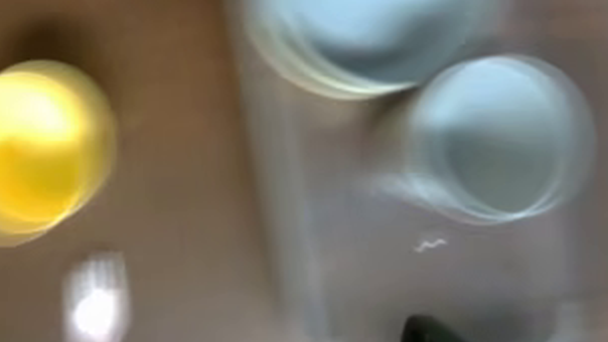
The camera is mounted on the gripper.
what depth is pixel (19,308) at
0.374 meters.
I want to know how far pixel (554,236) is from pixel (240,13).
0.227 meters.
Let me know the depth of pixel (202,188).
0.391 meters.
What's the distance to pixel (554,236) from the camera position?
0.420 meters.
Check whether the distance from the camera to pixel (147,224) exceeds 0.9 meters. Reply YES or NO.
NO.
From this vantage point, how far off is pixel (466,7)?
0.380 meters.
